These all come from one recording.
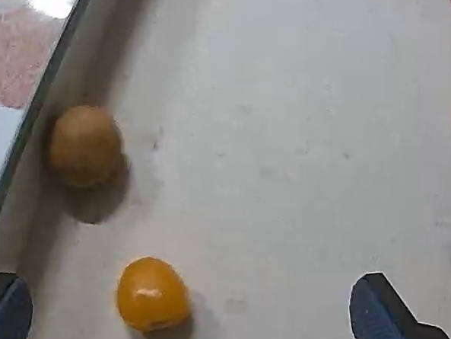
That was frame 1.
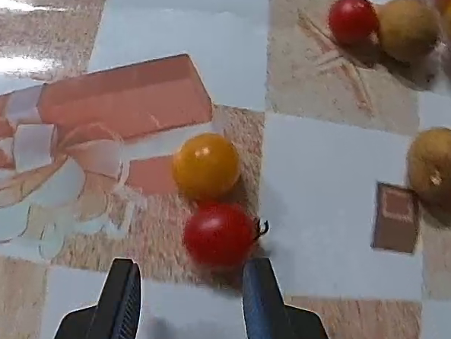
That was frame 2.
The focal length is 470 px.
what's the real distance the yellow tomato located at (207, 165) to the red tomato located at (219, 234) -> 2.1 centimetres
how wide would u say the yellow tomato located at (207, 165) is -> 2.2 centimetres
